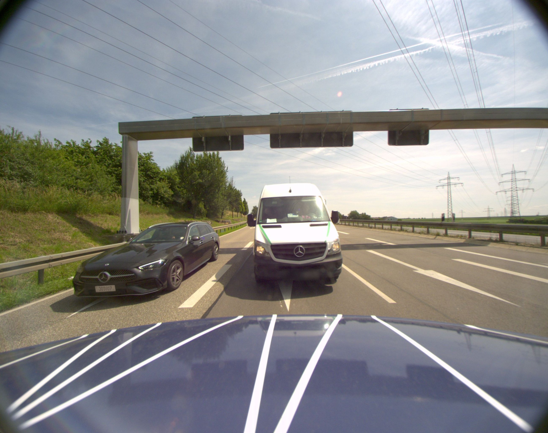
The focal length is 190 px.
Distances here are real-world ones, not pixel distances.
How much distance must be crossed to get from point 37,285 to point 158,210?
535 inches

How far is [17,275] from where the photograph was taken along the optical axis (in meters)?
4.22

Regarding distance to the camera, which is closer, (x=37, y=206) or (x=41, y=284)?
(x=41, y=284)

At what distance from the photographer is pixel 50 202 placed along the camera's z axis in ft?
29.6

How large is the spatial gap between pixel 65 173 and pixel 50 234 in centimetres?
566

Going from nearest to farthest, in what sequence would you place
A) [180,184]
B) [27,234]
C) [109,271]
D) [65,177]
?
[109,271] → [27,234] → [65,177] → [180,184]

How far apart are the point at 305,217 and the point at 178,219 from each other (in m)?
16.6

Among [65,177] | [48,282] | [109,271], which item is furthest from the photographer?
[65,177]

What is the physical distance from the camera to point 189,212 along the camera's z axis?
2428 cm

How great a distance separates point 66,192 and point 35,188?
1.85 meters

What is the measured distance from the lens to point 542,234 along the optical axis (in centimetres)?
685

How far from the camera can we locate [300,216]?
6.02 metres

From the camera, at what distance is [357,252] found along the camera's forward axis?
8.42m

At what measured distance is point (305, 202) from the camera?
5.16 m

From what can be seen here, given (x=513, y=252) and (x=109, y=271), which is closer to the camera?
(x=109, y=271)

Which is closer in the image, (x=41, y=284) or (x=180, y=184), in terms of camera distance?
(x=41, y=284)

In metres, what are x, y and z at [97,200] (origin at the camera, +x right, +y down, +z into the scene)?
(-11.10, -1.13, 12.03)

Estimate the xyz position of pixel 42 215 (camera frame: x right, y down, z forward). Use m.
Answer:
(-9.79, -0.12, 8.11)

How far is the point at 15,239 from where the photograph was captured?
6.63m

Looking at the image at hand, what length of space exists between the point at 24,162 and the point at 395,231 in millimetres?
22655

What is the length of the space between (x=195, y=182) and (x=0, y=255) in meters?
15.0

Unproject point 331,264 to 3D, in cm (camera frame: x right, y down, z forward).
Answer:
(110, 90, 378)

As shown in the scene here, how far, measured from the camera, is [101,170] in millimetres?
12769
